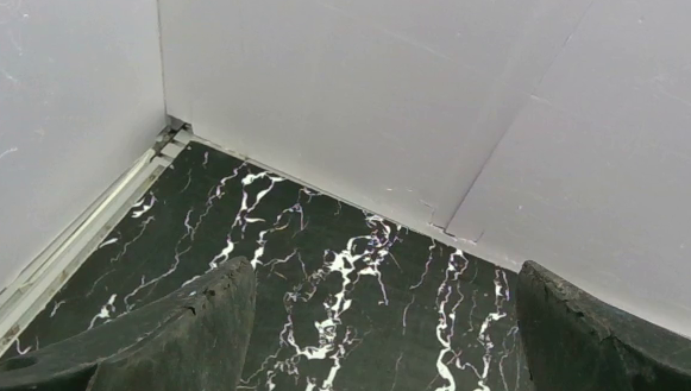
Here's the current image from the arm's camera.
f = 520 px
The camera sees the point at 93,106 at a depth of 56 cm.
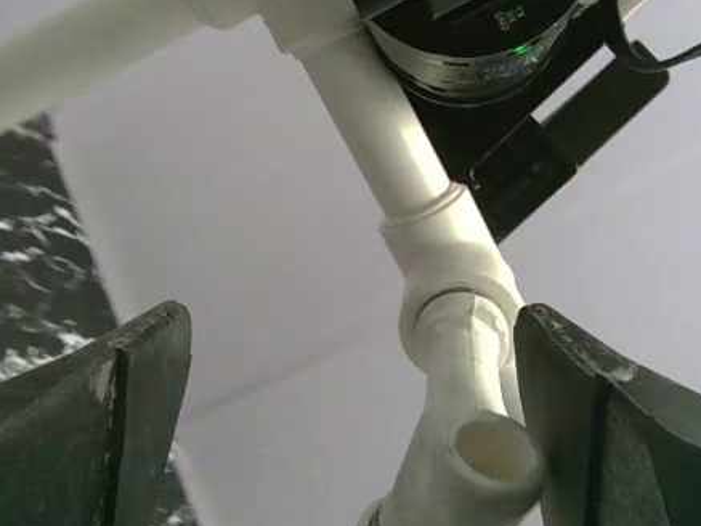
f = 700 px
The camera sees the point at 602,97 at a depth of 25 cm.
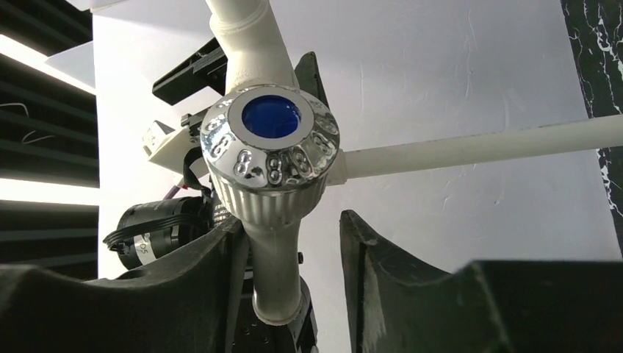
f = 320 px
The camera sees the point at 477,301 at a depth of 4 cm.
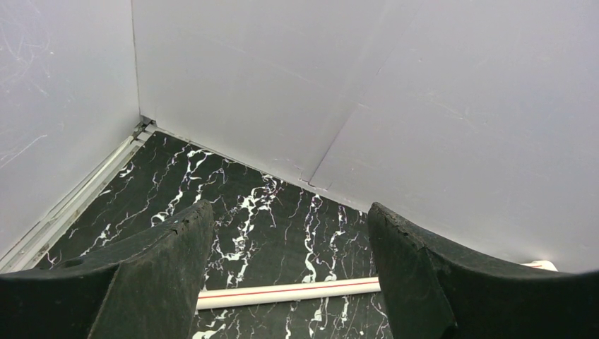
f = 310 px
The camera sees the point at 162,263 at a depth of 9 cm.
